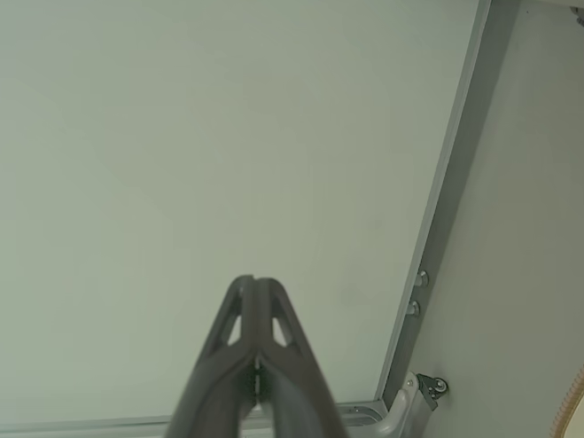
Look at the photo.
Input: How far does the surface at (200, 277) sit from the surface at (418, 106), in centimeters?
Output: 51.0 cm
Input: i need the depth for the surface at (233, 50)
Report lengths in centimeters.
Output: 68.5 cm
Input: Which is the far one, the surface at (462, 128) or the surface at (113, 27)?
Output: the surface at (462, 128)
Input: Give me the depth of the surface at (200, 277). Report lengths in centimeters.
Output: 86.6 cm
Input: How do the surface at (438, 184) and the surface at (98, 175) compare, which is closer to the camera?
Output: the surface at (98, 175)
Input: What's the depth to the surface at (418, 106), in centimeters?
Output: 78.3 cm
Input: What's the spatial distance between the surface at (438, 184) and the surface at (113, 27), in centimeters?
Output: 61.8 cm
